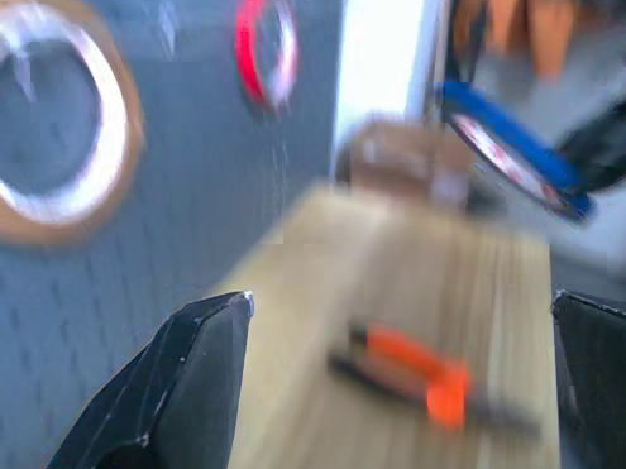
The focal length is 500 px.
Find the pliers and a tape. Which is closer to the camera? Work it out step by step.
Pliers: pixel (385, 359), depth ≈ 38.4 cm
Tape: pixel (8, 14), depth ≈ 17.7 cm
Depths: 17.7 < 38.4
Closer to the camera: tape
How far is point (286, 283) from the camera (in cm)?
44.8
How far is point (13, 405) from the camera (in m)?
0.243
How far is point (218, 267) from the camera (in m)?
0.419
